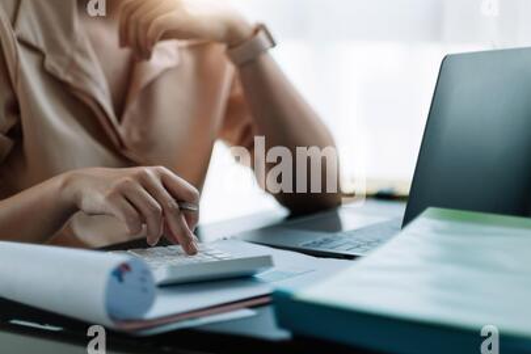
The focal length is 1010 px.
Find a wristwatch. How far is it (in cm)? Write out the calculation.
Position in the image: (252, 46)
Edge pixels: (232, 62), (270, 33)
Size in the image = √((270 - 232)² + (62 - 33)²) = 48 px
Physical size ≈ 6.1 cm
Depth = focal length · physical size / size in the image = 1010 · 6.1 / 48 = 128.4 cm
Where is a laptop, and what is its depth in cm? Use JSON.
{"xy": [458, 152], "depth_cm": 95.1}
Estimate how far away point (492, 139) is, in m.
0.94
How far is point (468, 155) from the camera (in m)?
0.95
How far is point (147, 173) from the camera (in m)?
0.89
